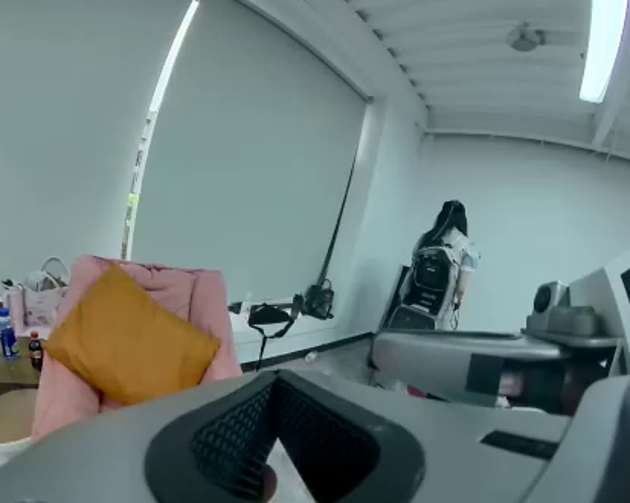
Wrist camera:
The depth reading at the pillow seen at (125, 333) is 0.5m.
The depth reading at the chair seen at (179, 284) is 0.8m.
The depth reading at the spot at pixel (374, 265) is 2.5m.
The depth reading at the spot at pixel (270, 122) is 1.4m.
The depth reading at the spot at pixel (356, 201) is 2.2m.
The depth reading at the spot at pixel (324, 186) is 2.0m.
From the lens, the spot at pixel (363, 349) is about 2.5m away.
